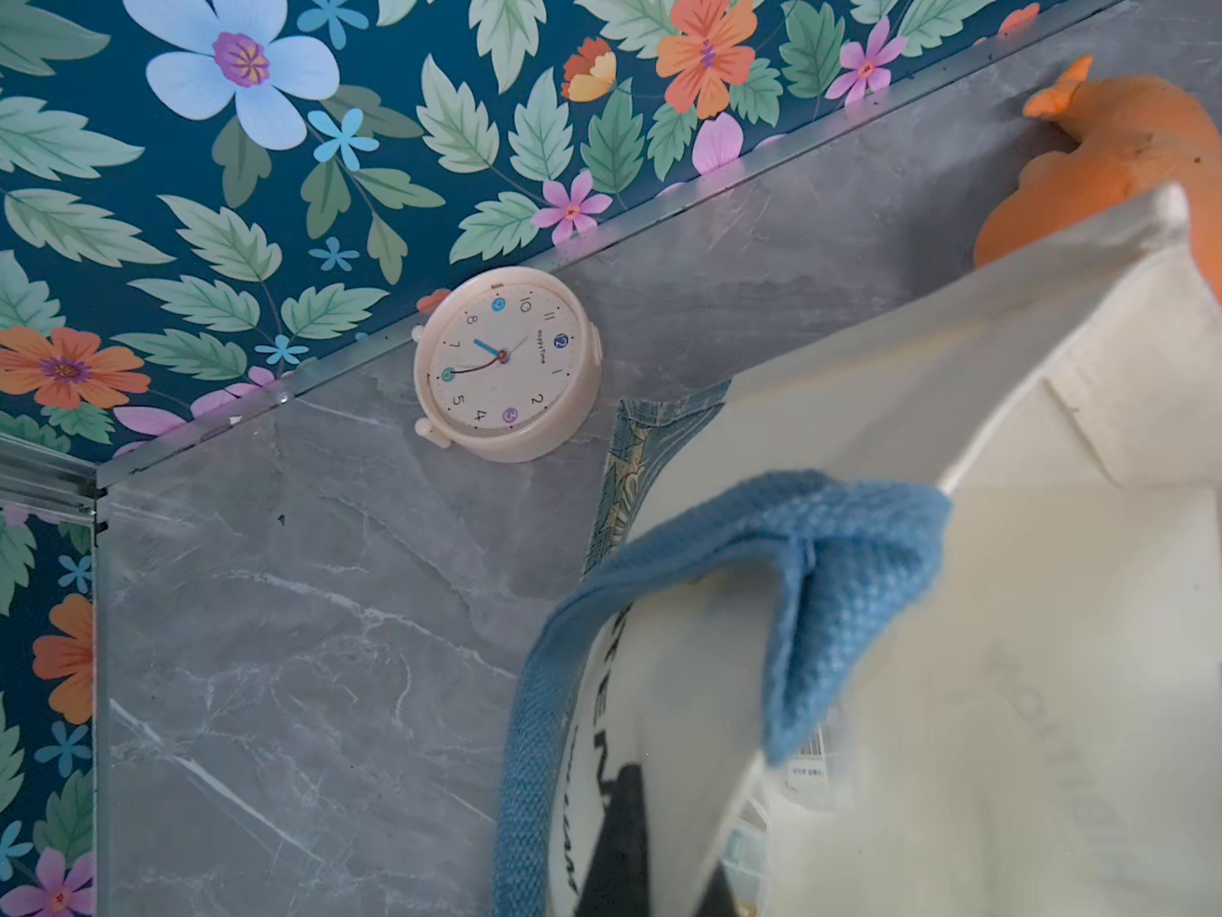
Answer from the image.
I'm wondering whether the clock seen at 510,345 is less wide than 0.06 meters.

nope

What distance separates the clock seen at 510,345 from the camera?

Roughly 0.390 meters from the viewpoint.

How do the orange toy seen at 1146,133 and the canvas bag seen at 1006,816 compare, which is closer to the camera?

The canvas bag is closer to the camera.

